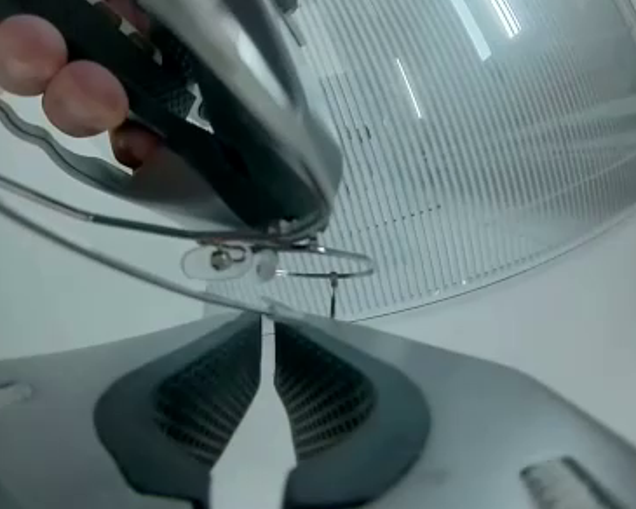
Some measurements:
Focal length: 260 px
i need the depth for pixel (x=314, y=61)
Answer in a sentence.
Answer: Measured from the camera, pixel (x=314, y=61) is 51.8 centimetres away.
When you look at this picture and think about how far things are from the camera, which would you say is nearer, pixel (x=427, y=283) or pixel (x=105, y=319)? Answer in a sentence.
Answer: Of the two, pixel (x=427, y=283) and pixel (x=105, y=319), the one nearest the camera is pixel (x=105, y=319).
Along the viewing direction, how far away is pixel (x=354, y=88)? Answer in a sentence.
Answer: Pixel (x=354, y=88) has a depth from the camera of 53.4 centimetres.
Depth to pixel (x=473, y=192), please. Answer in a sentence.
Answer: The distance between the lens and pixel (x=473, y=192) is 58.8 centimetres.
For this image, determine the depth of pixel (x=412, y=95). Answer in a sentence.
Answer: Pixel (x=412, y=95) is at a depth of 52.9 centimetres.
How far is pixel (x=473, y=192) from pixel (x=412, y=95)? Answer in a sentence.
Answer: From pixel (x=473, y=192) to pixel (x=412, y=95) it is 26.9 centimetres.
